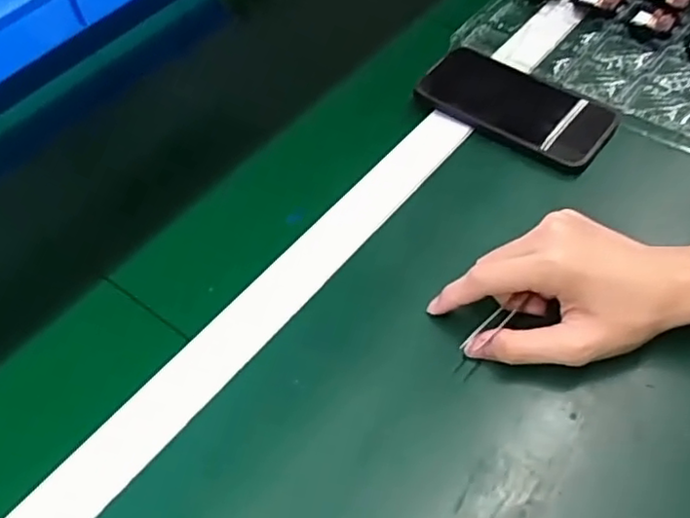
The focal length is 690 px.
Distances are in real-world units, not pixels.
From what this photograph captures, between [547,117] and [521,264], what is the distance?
0.651 ft

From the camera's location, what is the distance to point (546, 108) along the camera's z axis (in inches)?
22.89

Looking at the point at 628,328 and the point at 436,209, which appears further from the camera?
the point at 436,209

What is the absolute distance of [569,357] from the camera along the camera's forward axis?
0.424 metres

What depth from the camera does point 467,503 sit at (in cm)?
39.6

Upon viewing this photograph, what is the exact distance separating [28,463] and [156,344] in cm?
10.9

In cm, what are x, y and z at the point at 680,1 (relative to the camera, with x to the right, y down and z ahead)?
(31.7, -24.4, 65.0)

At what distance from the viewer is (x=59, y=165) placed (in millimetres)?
1421

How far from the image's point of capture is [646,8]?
0.646 meters

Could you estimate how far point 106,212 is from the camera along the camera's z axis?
5.186 feet

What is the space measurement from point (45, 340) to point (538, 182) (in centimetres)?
38.9

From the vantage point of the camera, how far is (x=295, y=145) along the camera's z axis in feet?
1.904

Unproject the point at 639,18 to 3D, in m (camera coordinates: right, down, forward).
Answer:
(0.273, -0.223, 0.638)

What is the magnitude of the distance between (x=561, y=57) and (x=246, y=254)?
0.341 meters

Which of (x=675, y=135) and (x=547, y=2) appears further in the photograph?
(x=547, y=2)

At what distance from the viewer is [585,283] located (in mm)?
412

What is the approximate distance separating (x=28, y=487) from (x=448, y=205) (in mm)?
347

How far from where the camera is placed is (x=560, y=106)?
583 mm

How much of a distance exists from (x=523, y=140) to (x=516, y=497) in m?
0.291

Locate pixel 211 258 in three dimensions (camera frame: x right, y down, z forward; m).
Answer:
(-0.100, 0.000, 0.518)

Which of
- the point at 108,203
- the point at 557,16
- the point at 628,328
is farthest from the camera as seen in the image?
the point at 108,203

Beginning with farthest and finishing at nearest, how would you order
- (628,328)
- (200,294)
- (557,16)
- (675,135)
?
(557,16)
(675,135)
(200,294)
(628,328)

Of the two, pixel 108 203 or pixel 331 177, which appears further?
pixel 108 203
